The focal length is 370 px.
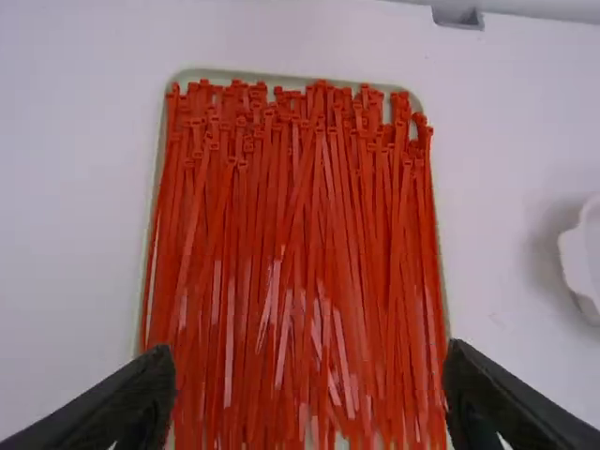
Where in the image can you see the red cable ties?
[300,254]

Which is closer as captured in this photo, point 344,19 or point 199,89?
point 199,89

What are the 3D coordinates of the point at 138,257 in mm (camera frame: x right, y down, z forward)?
(-142, 24, 305)

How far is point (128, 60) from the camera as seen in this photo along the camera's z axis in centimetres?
36.0

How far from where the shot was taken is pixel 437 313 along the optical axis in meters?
0.325

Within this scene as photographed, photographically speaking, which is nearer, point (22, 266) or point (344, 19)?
point (22, 266)

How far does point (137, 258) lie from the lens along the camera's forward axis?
304mm

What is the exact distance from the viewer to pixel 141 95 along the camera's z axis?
13.80 inches

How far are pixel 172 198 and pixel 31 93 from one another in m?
0.170

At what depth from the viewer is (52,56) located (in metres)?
0.349

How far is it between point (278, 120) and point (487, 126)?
0.236 m

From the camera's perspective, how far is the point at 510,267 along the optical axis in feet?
1.177

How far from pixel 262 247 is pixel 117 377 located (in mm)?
243

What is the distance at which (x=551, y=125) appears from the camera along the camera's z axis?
42.0 centimetres

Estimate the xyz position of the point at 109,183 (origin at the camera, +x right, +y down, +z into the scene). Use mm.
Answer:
(-175, -40, 320)

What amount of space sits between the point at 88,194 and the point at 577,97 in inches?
21.53

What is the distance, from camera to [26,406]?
26.4 centimetres
